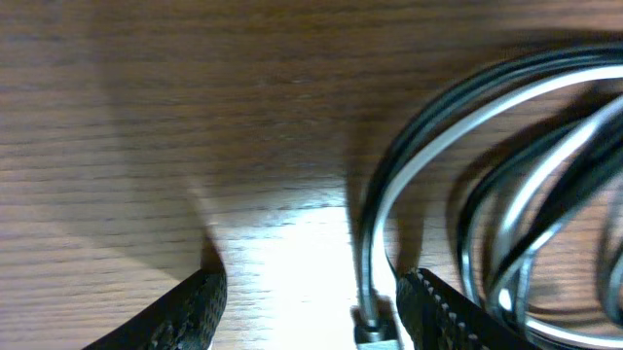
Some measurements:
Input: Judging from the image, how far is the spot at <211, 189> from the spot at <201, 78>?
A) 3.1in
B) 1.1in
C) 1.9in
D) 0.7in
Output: B)
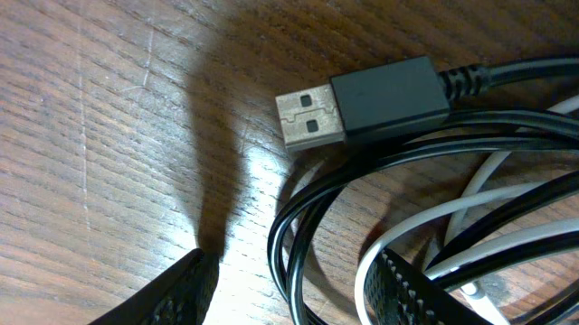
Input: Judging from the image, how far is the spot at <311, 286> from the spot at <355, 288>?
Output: 0.6in
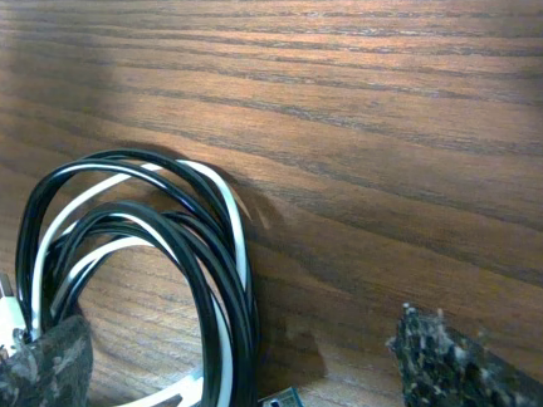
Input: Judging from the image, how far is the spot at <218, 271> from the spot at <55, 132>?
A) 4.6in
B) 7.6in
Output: A)
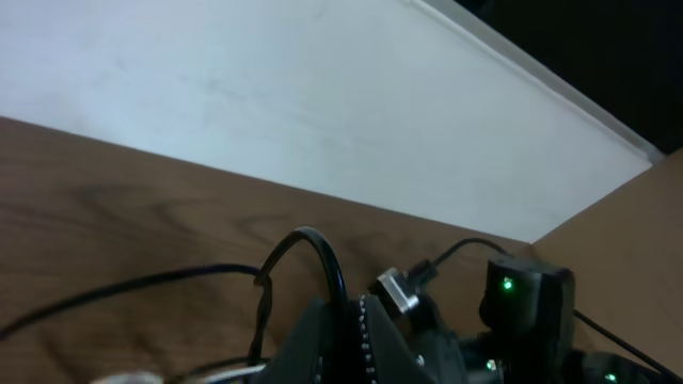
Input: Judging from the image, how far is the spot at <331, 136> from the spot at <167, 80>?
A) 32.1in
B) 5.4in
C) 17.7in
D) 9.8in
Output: D)
